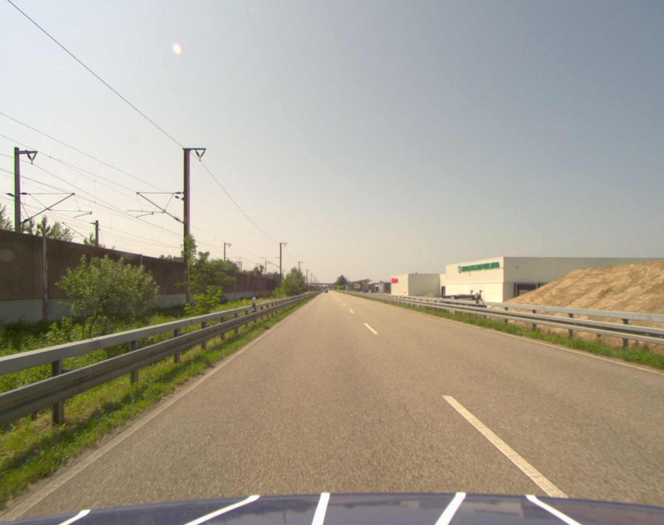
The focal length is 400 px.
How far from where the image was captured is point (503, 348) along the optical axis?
10559 millimetres

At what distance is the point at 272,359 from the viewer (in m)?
9.57

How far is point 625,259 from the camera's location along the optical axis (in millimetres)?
66260

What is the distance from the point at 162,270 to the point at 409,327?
52.4 feet

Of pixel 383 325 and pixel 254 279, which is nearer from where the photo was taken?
pixel 383 325

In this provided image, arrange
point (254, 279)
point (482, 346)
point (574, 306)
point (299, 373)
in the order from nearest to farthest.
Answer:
point (299, 373)
point (482, 346)
point (574, 306)
point (254, 279)

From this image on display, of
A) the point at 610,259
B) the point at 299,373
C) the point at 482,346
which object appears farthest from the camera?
the point at 610,259

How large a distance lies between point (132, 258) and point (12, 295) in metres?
8.02

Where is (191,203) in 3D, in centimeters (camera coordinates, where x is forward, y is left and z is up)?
(2961, 1036, 420)

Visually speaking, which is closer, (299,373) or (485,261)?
(299,373)

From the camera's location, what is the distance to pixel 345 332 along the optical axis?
598 inches

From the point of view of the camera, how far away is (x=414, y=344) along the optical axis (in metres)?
11.4

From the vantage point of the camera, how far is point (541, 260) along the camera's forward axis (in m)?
65.1

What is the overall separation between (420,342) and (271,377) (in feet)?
18.9

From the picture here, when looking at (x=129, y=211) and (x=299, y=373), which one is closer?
(x=299, y=373)

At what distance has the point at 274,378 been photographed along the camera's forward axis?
748cm

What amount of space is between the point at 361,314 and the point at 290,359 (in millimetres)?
15608

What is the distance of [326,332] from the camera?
1483 cm

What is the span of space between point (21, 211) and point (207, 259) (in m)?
17.2

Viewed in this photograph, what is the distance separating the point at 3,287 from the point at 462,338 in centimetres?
1446

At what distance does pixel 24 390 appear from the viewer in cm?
695

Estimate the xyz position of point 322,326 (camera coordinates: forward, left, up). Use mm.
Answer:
(17494, 429, -2852)

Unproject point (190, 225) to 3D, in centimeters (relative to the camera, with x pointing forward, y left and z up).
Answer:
(2945, 1037, 263)
